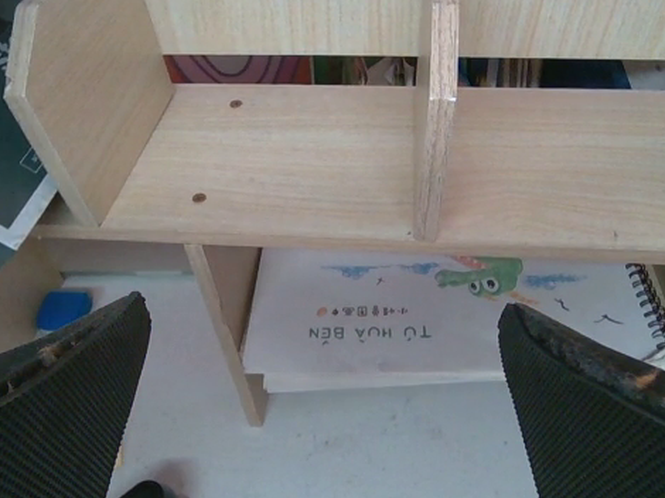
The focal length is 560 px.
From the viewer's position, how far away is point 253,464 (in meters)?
0.470

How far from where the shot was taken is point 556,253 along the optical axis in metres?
0.293

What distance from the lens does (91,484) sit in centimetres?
11.5

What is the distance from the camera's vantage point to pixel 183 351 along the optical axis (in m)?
0.546

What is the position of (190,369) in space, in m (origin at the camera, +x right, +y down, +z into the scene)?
(-0.135, 0.115, 0.533)

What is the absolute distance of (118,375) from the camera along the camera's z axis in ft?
0.420

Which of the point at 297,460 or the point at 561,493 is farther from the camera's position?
the point at 297,460

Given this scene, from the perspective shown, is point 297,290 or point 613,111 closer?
point 613,111

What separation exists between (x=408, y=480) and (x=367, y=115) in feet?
0.958

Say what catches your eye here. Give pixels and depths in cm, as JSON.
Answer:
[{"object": "picture book", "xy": [444, 319], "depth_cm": 39.2}]

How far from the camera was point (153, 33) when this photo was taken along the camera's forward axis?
0.363 metres

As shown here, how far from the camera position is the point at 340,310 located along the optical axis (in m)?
0.403

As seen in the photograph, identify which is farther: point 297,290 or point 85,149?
point 297,290

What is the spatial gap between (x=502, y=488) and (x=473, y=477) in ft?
0.079

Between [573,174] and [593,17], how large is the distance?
0.315ft

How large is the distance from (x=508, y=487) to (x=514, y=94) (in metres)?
0.305

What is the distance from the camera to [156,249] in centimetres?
62.1

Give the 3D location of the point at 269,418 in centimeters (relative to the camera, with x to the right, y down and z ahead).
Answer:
(-5.6, 15.0, 49.7)
